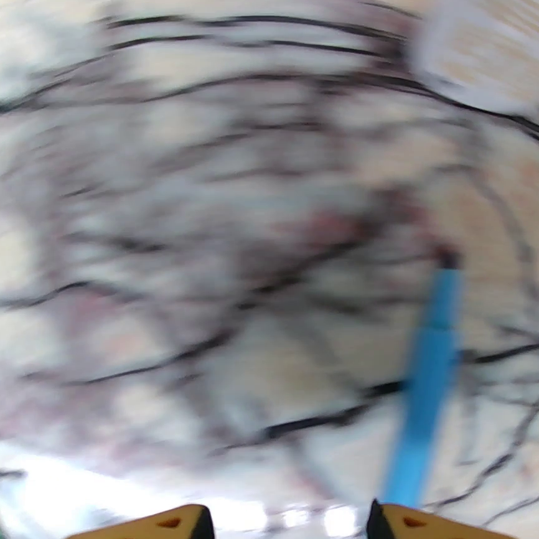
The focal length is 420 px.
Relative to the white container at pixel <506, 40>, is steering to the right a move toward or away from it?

Toward.

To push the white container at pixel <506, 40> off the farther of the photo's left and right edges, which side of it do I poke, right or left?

Right.

